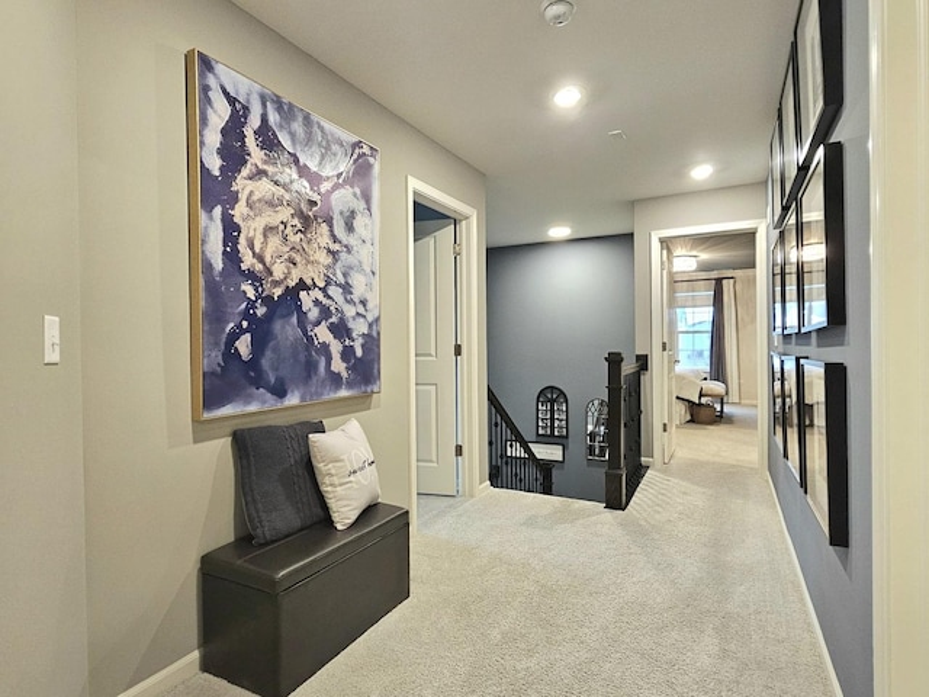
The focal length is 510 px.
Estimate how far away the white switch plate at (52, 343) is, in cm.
130.7
